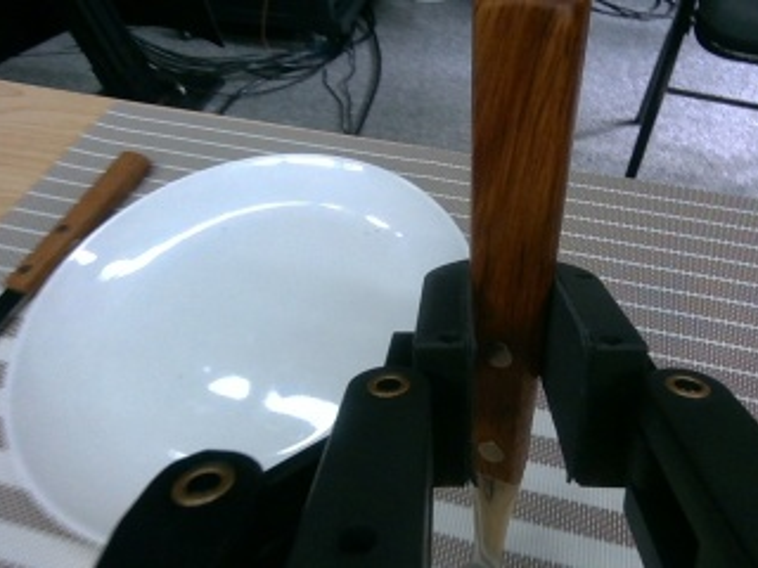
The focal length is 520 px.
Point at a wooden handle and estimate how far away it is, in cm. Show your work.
Position in the image: (124, 173)
Edge pixels: (18, 290), (142, 156)
Size in pixels = sqrt((142 - 18)^2 + (290 - 156)^2) = 183 px
Real size ≈ 9.6 cm
Depth = focal length * real size / size in pixels = 520 * 9.6 / 183 = 27.3 cm
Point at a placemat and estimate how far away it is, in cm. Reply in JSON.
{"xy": [721, 266], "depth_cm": 26.1}
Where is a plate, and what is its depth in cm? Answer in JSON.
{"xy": [212, 315], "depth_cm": 24.1}
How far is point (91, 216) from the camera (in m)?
0.272
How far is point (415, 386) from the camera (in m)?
0.070
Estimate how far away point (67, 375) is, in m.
0.218
